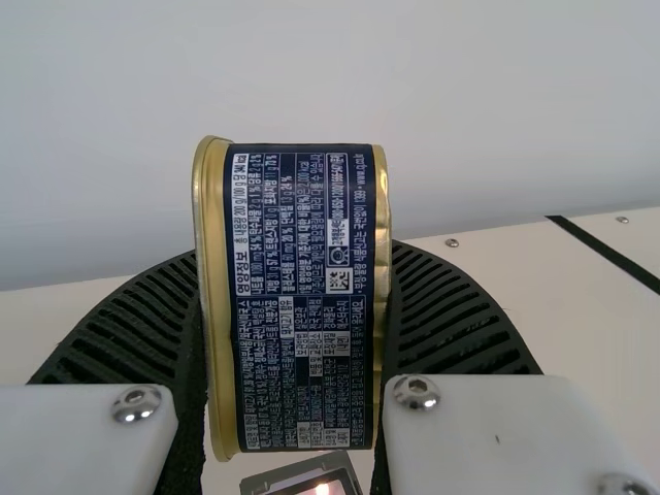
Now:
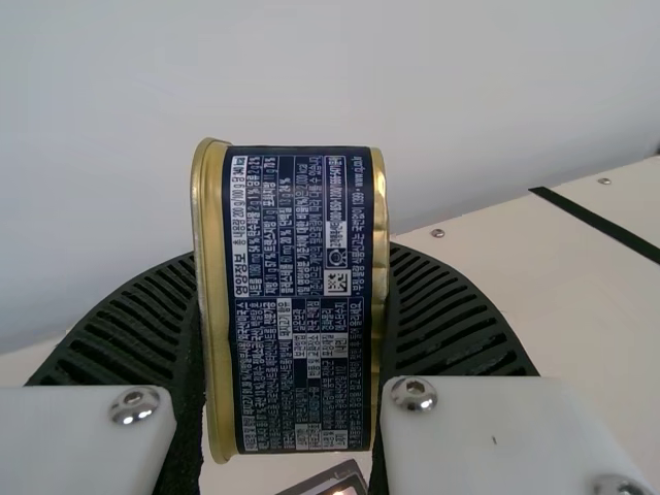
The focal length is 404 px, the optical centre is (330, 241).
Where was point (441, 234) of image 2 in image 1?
[456, 244]
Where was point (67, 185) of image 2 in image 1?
[84, 127]
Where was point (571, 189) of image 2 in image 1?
[588, 222]
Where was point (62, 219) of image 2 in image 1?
[72, 162]
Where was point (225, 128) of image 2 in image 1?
[254, 99]
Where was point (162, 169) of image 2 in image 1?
[184, 129]
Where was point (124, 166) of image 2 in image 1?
[146, 119]
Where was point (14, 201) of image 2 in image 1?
[27, 135]
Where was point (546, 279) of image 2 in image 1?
[557, 303]
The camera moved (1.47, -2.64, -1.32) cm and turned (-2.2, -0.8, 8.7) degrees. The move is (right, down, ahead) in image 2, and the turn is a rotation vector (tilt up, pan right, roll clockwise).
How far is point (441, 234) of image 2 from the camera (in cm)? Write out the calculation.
In image 1: (456, 244)
Lens distortion: small
Corrected for the turn = (456, 244) rotated by (2.2, 0.8, -8.7) degrees = (460, 209)
Parallax in y = 209 − 234 = -25 px
Pixels from centre = 209 − 241 = -32 px
Depth = (focal length × move down − pixels from centre × move ahead) ÷ parallax = (404 × (-2.64) − (-32) × (-1.32)) ÷ (-25) = (-1066.56 − 42.24) ÷ (-25) = -1108.8 ÷ (-25) = 44.4 cm
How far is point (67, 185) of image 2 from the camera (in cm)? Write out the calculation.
In image 1: (84, 127)
Lens distortion: small
Corrected for the turn = (84, 127) rotated by (2.2, 0.8, -8.7) degrees = (74, 150)
Parallax in y = 150 − 185 = -35 px
Pixels from centre = 150 − 241 = -91 px
Depth = (focal length × move down − pixels from centre × move ahead) ÷ parallax = (404 × (-2.64) − (-91) × (-1.32)) ÷ (-35) = (-1066.56 − 120.12) ÷ (-35) = -1186.68 ÷ (-35) = 33.9 cm
